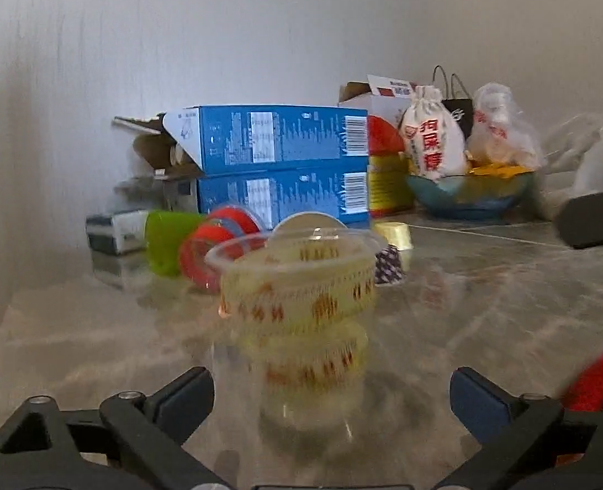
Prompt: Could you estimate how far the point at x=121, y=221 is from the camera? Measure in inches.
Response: The point at x=121, y=221 sits about 24.3 in away.

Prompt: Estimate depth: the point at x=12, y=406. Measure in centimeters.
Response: That's 18.0 cm.

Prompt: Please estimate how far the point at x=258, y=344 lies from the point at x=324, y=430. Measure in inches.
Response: Somewhere around 1.8 in.

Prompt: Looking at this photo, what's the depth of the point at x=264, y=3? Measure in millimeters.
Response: 857 mm, roughly.

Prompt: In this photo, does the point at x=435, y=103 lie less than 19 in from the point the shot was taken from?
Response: Nope

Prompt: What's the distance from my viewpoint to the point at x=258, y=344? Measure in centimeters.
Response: 15.7 cm.

